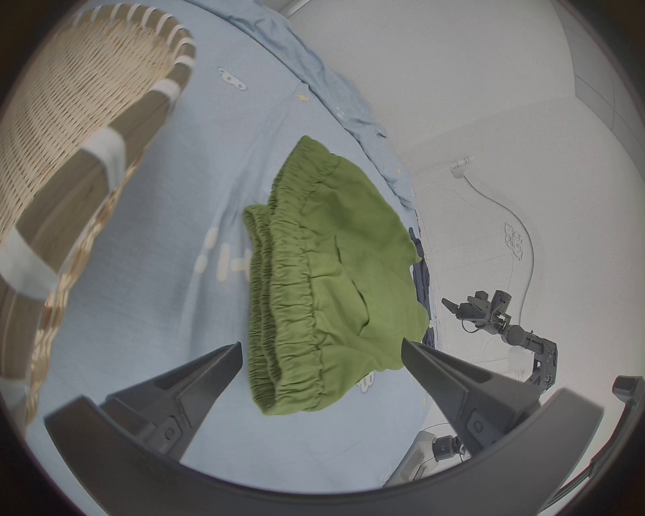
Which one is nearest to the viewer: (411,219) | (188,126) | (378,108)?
(188,126)

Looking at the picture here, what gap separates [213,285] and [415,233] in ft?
3.252

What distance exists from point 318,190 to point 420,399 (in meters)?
0.620

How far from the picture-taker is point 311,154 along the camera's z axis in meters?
0.114

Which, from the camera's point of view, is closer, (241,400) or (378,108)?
(241,400)

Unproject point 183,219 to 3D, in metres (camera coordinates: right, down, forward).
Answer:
(-0.090, -0.025, 0.093)

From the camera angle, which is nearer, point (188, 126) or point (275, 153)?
point (188, 126)

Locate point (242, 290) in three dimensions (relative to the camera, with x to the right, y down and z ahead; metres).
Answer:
(-0.057, 0.023, 0.116)

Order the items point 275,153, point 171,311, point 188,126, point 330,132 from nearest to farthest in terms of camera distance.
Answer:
point 171,311, point 188,126, point 275,153, point 330,132

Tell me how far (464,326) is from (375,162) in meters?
0.919

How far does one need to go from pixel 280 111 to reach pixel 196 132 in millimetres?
166

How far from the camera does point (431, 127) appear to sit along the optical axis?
121.2cm

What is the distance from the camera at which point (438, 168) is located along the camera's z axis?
1141 millimetres

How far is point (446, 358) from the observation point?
0.199 feet

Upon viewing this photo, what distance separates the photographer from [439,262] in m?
0.937

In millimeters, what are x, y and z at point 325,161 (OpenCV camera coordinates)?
(2, -73, 120)

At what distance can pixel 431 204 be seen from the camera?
107.6cm

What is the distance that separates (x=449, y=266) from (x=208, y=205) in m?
1.144

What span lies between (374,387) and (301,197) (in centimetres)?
27.1

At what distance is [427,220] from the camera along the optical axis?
3.495ft

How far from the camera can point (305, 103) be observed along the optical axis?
0.295 meters

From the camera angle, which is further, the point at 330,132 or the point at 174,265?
the point at 330,132

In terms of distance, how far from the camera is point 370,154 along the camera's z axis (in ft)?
1.785
